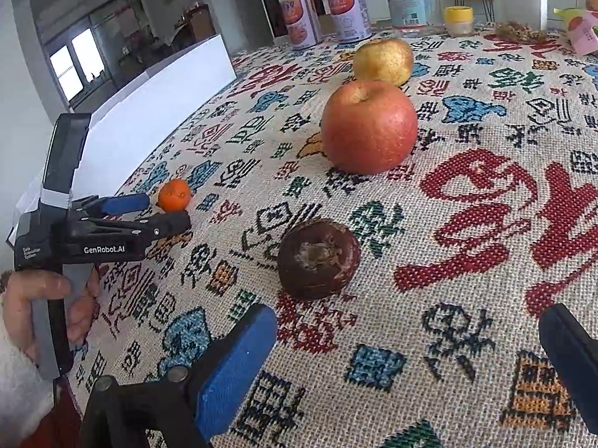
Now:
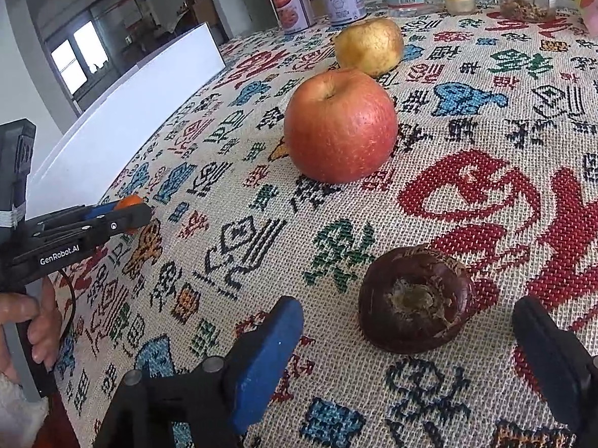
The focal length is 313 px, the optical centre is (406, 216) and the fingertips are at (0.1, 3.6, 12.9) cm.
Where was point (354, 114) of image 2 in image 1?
[387, 114]
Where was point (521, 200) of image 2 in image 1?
[521, 186]
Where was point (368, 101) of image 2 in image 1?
[397, 104]
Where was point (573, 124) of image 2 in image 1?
[562, 128]
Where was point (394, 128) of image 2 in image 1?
[415, 130]
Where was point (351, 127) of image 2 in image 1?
[384, 125]
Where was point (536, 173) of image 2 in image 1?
[532, 166]
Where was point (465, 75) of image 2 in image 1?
[469, 90]
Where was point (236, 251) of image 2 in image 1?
[273, 231]
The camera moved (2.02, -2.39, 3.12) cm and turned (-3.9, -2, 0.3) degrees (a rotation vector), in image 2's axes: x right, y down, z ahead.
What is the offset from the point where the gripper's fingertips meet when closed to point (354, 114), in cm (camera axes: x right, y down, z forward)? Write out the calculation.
In image 1: (387, 114)
Lens distortion: small
Corrected for the turn = (387, 114) rotated by (3.9, 2, -0.3) degrees = (397, 90)
Shift in x = 397 - 354 = 43 px
Pixels from centre = 397 - 406 = -9 px
Depth = (focal length * move right - pixels from centre * move ahead) / shift = (313 * 2.02 - (-9) * 3.12) / 43 = (632.26 - (-28.08)) / 43 = 660.34 / 43 = 15.4 cm
Right of the camera ≈ -2.6 cm
Down from the camera ≈ -5.2 cm
Offset = (right, down, depth) - fingertips = (-2.6, -5.2, 15.4) - (0.1, 3.6, 12.9) = (-2.7, -8.8, 2.5) cm
If I closed now, would that point be between the fingertips? no
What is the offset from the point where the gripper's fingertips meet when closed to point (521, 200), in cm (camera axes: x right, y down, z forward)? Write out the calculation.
In image 1: (521, 186)
Lens distortion: small
Corrected for the turn = (521, 186) rotated by (3.9, 2, -0.3) degrees = (534, 163)
Shift in y = 163 - 200 = -37 px
Pixels from centre = 163 - 216 = -53 px
Depth = (focal length * move down - pixels from centre * move ahead) / shift = (313 * (-2.39) - (-53) * 3.12) / (-37) = (-748.07 - (-165.36)) / (-37) = -582.71 / (-37) = 15.7 cm
Right of the camera ≈ 6.1 cm
Down from the camera ≈ -0.8 cm
Offset = (right, down, depth) - fingertips = (6.1, -0.8, 15.7) - (0.1, 3.6, 12.9) = (6.0, -4.4, 2.8) cm
If I closed now, would that point be between the fingertips? no
